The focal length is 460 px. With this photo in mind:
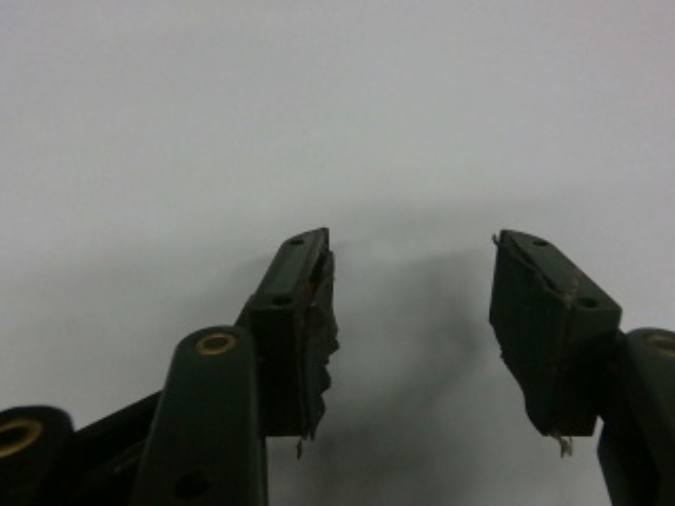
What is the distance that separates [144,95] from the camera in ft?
0.585

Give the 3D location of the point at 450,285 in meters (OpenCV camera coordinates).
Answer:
(0.038, 0.011, 0.150)

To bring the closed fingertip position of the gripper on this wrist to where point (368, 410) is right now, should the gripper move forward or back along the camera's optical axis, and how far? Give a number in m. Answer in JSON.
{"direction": "forward", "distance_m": 0.028}

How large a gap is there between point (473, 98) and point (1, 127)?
17.7 centimetres

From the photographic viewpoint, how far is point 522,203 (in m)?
0.156

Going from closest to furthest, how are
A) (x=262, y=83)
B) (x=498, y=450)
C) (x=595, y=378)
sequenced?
(x=595, y=378) < (x=498, y=450) < (x=262, y=83)

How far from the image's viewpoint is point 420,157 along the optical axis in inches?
6.46

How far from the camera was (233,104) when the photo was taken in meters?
0.176

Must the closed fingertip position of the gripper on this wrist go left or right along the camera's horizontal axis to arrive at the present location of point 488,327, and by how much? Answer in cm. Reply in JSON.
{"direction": "right", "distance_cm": 3.0}

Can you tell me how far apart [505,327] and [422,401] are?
5.3 cm

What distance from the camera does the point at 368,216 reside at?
158 mm

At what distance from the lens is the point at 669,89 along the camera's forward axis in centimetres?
16.8

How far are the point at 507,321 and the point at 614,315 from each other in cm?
2.7

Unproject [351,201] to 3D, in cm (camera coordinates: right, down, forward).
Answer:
(0.5, -1.8, 16.0)

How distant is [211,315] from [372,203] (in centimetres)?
6.5

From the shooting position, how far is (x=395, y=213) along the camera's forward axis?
158 millimetres

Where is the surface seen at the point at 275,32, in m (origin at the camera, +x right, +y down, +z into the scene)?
(-0.025, -0.090, 0.187)

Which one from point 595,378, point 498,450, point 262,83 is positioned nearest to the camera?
point 595,378

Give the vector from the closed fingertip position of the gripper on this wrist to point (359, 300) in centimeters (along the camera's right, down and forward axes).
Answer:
(-1.1, 0.9, 3.8)

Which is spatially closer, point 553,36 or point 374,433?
point 374,433

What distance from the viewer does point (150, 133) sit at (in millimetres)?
172

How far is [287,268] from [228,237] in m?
0.074

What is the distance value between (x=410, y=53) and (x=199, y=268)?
116mm

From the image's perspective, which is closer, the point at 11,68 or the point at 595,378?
the point at 595,378

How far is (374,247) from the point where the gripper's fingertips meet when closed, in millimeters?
44

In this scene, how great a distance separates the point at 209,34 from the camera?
0.188m

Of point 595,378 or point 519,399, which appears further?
point 519,399
